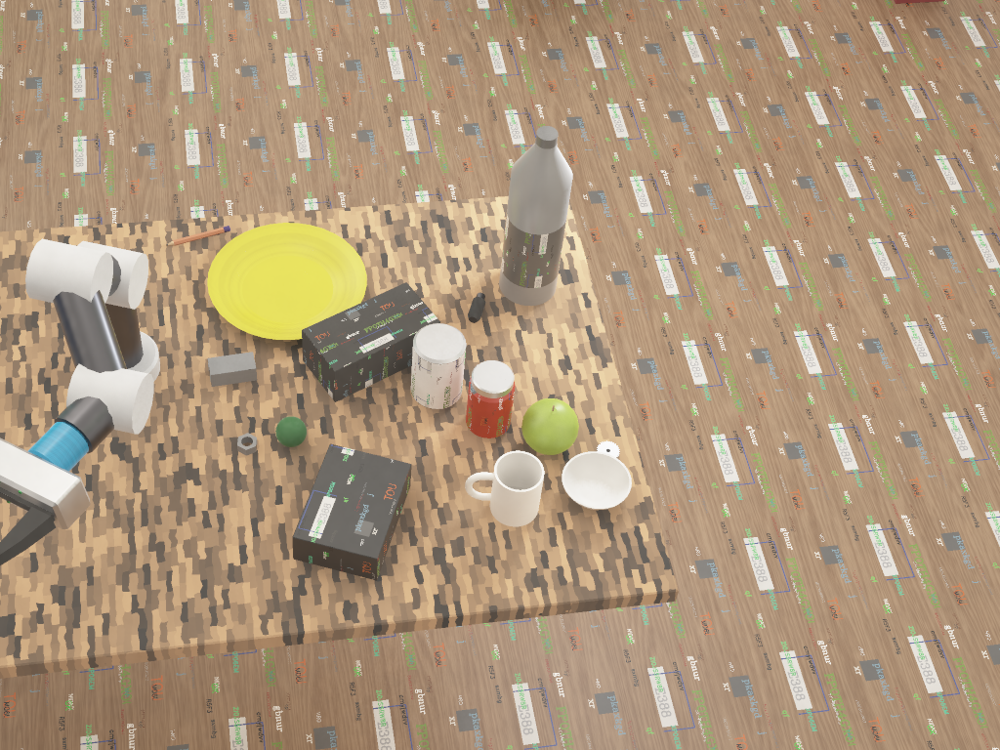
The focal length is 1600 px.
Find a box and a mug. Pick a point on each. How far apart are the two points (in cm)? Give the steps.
Box: at (365, 341), depth ≈ 227.0 cm
Mug: at (512, 488), depth ≈ 211.4 cm
Gap in the image plane ≈ 28.5 cm
Depth gap = 227.0 − 211.4 = 15.6 cm
Straight-line distance = √(gap in the image plane² + depth gap²) = √(28.5² + 15.6²) = 32.5 cm
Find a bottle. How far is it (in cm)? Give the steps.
Position in the image: (535, 222)
Edges: (507, 211), (565, 219)
Span in the image = √((565 − 507)² + (219 − 211)²) = 59 px
Physical span ≈ 8.4 cm
Distance from the camera = focal length × physical span ÷ span in the image = 1600 × 8.4 ÷ 59 = 227.8 cm
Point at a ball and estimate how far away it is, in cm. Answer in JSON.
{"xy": [291, 432], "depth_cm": 220.1}
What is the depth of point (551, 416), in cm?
220.8
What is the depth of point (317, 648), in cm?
283.8
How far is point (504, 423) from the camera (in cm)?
224.6
